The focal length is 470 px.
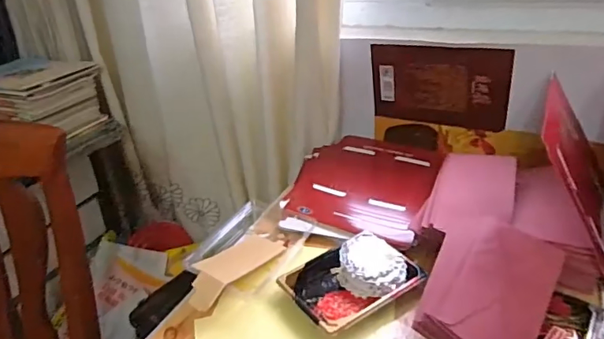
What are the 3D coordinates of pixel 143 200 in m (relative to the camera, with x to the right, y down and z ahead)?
(-0.475, 0.090, 1.357)

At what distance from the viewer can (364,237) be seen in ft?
2.27

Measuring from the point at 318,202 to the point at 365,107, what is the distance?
0.882 feet

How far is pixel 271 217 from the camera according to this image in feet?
2.53

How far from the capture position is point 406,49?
844 mm

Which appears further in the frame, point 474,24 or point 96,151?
point 96,151

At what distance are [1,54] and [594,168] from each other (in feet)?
4.48

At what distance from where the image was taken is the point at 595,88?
75.3cm

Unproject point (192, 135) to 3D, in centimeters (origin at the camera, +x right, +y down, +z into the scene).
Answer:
(-26.6, -8.4, 110.0)

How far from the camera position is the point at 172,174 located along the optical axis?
1285 millimetres

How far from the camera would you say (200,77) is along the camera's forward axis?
98.9 cm

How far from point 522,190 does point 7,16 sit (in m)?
1.31

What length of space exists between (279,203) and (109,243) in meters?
0.74

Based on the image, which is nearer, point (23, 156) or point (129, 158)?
point (23, 156)

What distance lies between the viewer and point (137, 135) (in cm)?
128.9

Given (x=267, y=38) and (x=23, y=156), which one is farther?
(x=267, y=38)

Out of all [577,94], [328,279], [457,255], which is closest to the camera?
[457,255]

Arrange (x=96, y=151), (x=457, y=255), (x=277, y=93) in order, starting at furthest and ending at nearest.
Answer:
(x=96, y=151) → (x=277, y=93) → (x=457, y=255)

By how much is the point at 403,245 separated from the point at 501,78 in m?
0.34

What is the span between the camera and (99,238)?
128.4cm

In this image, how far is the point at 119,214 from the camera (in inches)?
51.82

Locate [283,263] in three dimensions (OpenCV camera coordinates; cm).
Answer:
(-2.9, 12.7, 66.1)

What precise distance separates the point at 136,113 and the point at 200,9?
1.511 ft
